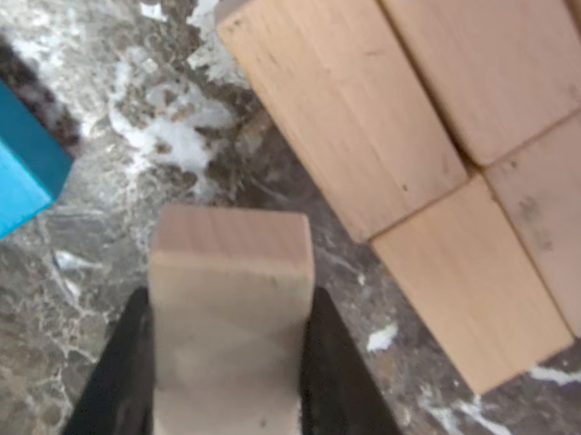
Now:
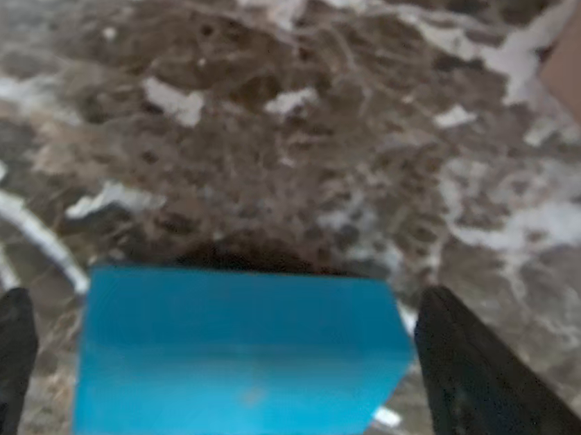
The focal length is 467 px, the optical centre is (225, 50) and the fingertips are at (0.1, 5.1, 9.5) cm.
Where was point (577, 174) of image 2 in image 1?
[207, 108]
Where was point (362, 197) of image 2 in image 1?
[59, 40]
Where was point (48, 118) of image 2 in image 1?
out of view
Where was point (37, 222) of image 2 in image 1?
out of view
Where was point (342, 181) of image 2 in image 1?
[50, 17]
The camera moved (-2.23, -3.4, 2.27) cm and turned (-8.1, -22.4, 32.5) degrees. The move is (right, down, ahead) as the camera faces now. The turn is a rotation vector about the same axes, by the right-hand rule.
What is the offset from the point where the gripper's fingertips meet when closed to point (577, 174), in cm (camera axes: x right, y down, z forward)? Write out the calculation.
Same point in image 1: (207, 108)
Lens distortion: small
Without the rotation = (207, 108) rotated by (8.1, 22.4, -32.5) degrees = (404, -7)
Shift in y = -7 − 174 = -181 px
Pixels from centre = -7 − 50 = -57 px
Depth = (focal length × move down − pixels from centre × move ahead) ÷ shift = (467 × (-3.4) − (-57) × 2.27) ÷ (-181) = (-1587.8 − (-129.39)) ÷ (-181) = -1458.41 ÷ (-181) = 8.1 cm
Right of the camera = (x − centre x) × depth ÷ focal length = (577 − 225) × 8.1 ÷ 467 = 6.1 cm
Down from the camera = (y − centre y) × depth ÷ focal length = (174 − 50) × 8.1 ÷ 467 = 2.2 cm
From the fingertips = (right, down, depth) − fingertips = (6.1, 2.2, 8.1) − (0.1, 5.1, 9.5) = (6.0, -2.9, -1.4) cm
Between the fingers? no
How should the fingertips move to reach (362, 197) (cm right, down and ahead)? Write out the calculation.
Same point in image 1: (59, 40)
Lens distortion: small
Without the rotation = (59, 40) rotated by (8.1, 22.4, -32.5) degrees = (240, 15)
Shift in y = 15 − 197 = -182 px
Pixels from centre = 15 − 50 = -35 px
Depth = (focal length × move down − pixels from centre × move ahead) ÷ shift = (467 × (-3.4) − (-35) × 2.27) ÷ (-182) = (-1587.8 − (-79.45)) ÷ (-182) = -1508.35 ÷ (-182) = 8.3 cm
Right of the camera ≈ 2.4 cm
Down from the camera ≈ 2.4 cm
From the fingertips = (right, down, depth) − fingertips = (2.4, 2.4, 8.3) − (0.1, 5.1, 9.5) = (2.3, -2.7, -1.2) cm
Between the fingers? no
